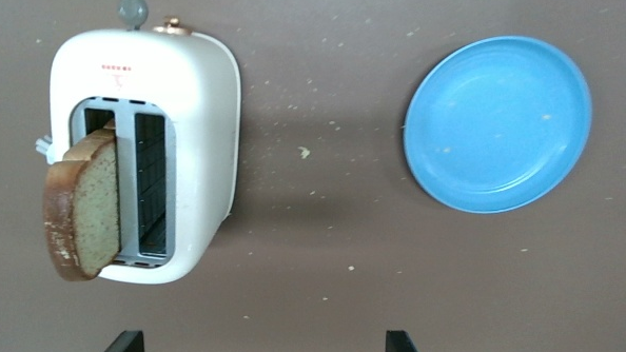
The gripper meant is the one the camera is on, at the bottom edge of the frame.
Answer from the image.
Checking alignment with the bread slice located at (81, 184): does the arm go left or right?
Left.

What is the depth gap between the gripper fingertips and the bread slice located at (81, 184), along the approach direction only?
129 mm.

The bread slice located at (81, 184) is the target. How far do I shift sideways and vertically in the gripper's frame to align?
140 mm left, 51 mm up.

